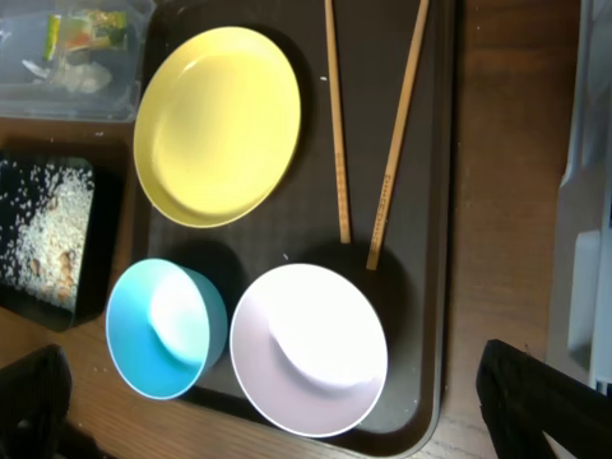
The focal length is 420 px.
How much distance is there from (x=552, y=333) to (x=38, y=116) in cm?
58.7

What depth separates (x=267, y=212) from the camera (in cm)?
36.1

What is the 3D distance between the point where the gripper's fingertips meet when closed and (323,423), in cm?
21.7

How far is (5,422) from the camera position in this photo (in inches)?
2.72

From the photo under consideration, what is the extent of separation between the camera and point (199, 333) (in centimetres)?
37.8

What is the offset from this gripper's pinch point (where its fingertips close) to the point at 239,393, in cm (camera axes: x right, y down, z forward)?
(-5.0, 11.0, 26.6)

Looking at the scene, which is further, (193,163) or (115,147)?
(115,147)

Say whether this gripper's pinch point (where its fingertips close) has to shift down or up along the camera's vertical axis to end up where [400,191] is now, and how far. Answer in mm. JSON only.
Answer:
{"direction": "up", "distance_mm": 63}

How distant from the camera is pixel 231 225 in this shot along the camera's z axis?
1.231ft

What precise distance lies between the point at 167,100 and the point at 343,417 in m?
0.330

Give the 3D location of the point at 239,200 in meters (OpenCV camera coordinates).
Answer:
(-0.061, -0.026, 0.371)

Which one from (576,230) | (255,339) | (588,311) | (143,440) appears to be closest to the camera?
(588,311)

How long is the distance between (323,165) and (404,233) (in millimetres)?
86

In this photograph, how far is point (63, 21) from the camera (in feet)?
1.269

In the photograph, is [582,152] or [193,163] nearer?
[582,152]

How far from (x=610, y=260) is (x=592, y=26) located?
13.6cm

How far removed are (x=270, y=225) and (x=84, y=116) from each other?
0.942 feet

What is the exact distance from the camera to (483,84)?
11.94 inches

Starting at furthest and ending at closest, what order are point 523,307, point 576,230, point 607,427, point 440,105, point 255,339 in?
point 255,339, point 440,105, point 523,307, point 576,230, point 607,427

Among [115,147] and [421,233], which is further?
[115,147]

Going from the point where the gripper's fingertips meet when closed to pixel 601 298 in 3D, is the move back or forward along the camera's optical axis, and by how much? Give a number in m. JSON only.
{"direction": "forward", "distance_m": 0.092}

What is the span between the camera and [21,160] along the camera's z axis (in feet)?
1.674

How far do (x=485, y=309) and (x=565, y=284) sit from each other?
0.058 metres

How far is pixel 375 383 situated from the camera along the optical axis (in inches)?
11.48

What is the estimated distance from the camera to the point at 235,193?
1.226 feet

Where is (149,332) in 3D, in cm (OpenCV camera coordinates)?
(-15.3, 10.0, 39.0)

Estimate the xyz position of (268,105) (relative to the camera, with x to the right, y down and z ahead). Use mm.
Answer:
(-34, -110, 365)
